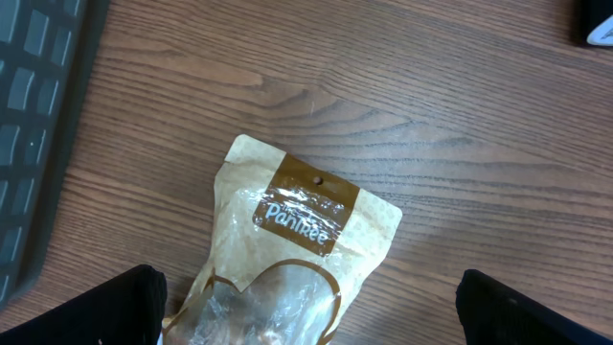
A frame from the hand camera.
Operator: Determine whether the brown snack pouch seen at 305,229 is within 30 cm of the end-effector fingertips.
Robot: Yes.
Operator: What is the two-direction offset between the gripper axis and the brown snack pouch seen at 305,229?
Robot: 0.2 cm left, then 7.9 cm down.
